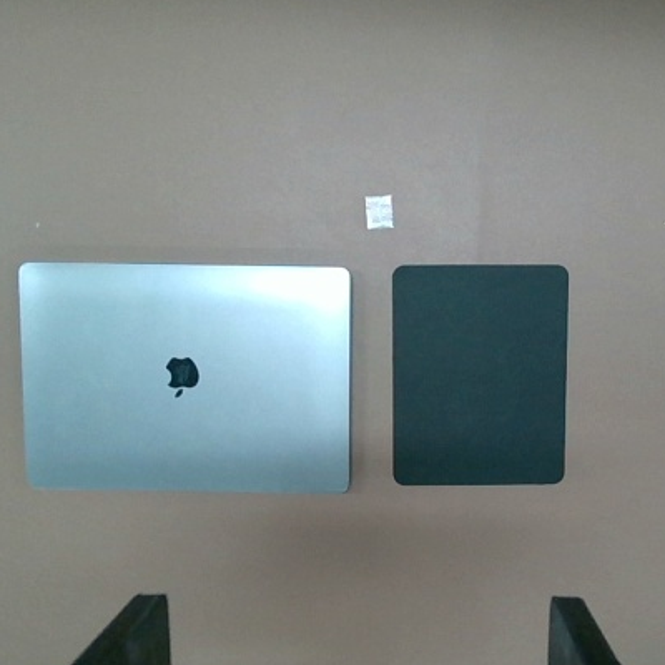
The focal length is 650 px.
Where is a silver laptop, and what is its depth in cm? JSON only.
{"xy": [175, 376], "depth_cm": 59.2}
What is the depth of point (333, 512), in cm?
61.7
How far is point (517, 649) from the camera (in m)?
0.633
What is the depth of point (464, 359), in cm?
60.3
